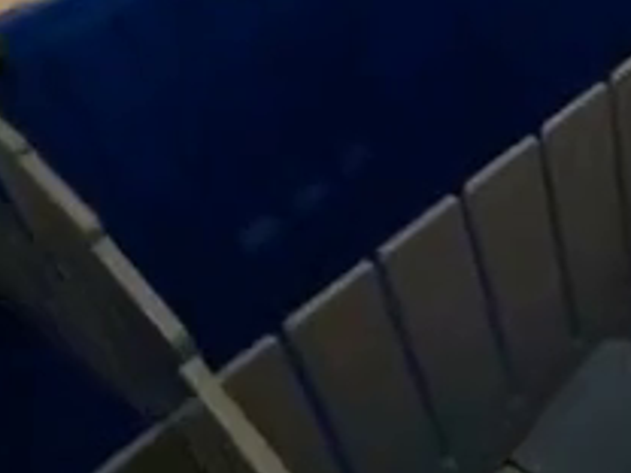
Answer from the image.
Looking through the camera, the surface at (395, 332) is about 289 millimeters away.
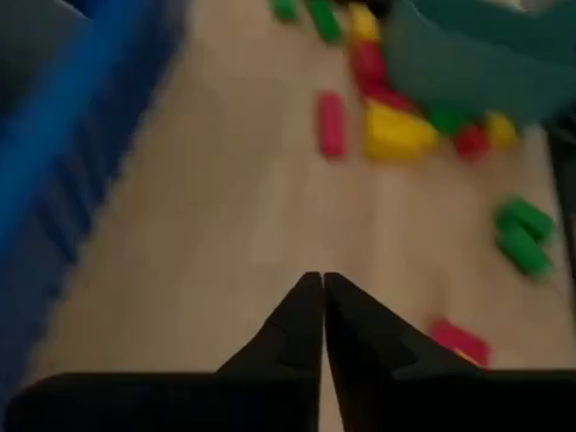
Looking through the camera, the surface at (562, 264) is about 469 millimeters away.
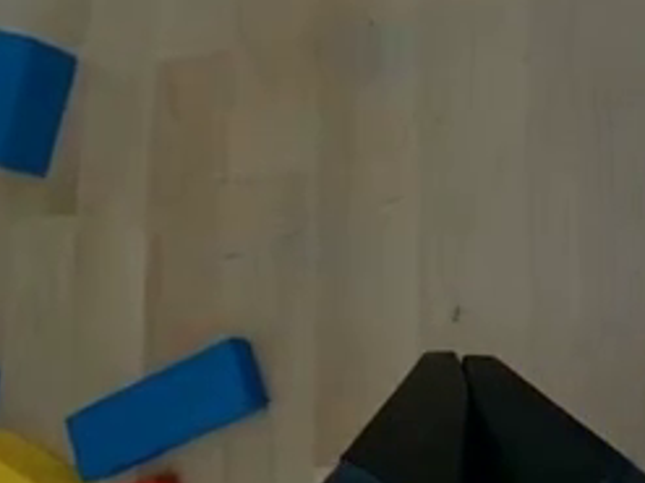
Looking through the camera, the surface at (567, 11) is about 305 millimeters away.
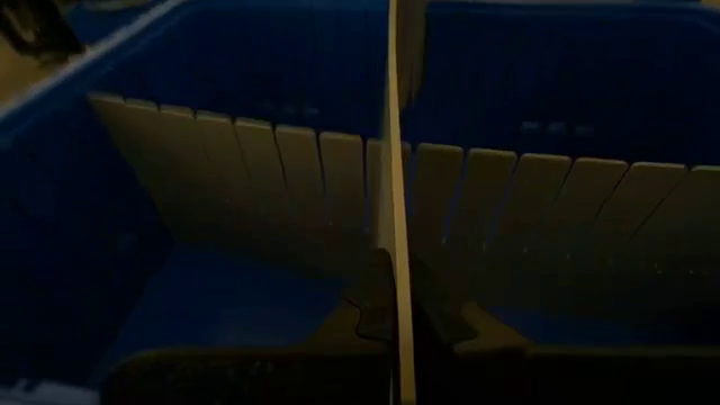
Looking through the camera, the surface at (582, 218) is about 184 millimeters away.
